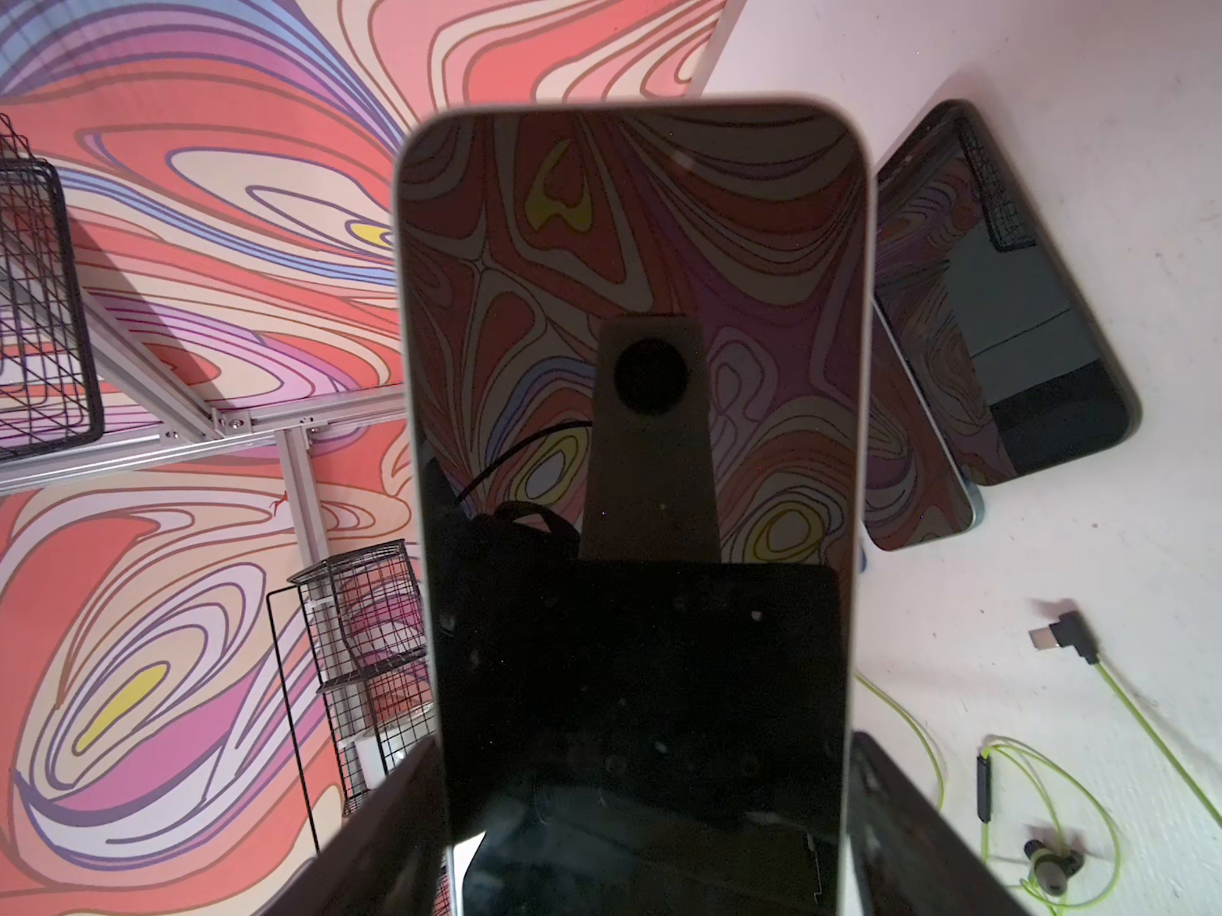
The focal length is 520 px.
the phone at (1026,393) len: 15.1 cm
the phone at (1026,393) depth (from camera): 22.2 cm
